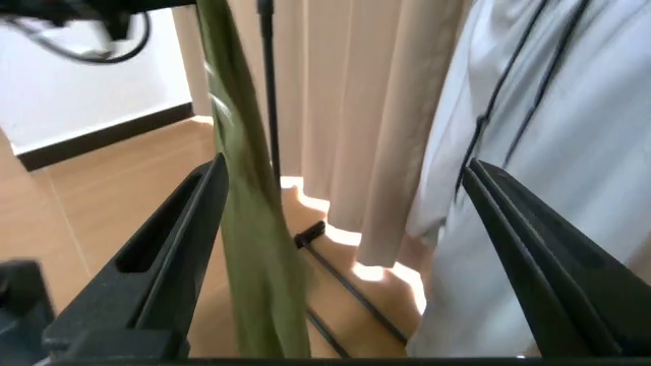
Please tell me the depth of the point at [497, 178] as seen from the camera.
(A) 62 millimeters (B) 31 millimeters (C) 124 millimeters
(C)
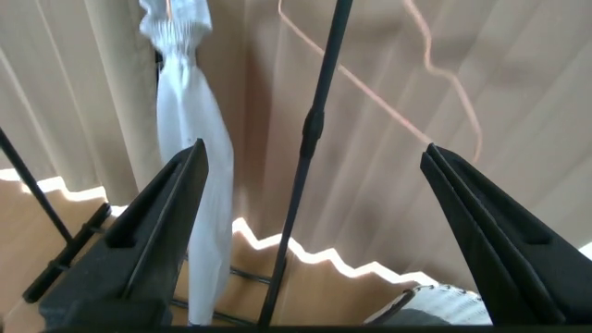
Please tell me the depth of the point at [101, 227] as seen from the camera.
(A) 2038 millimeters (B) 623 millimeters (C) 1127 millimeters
(C)
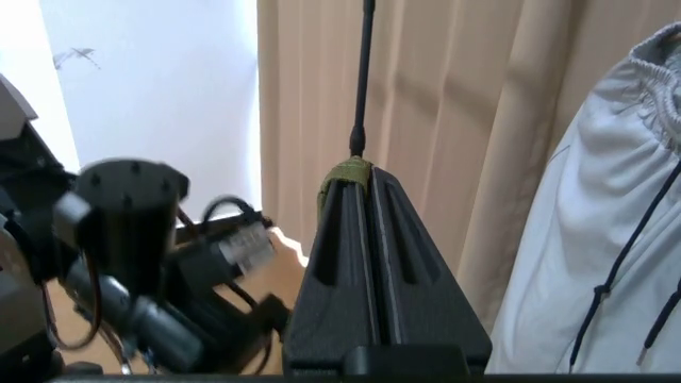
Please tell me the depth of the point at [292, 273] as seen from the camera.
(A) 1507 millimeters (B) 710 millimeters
(A)
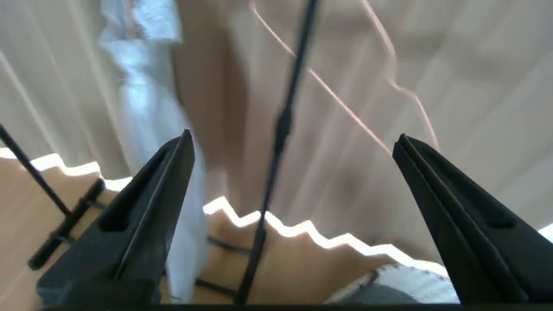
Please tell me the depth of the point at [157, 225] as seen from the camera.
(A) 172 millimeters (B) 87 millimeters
(B)
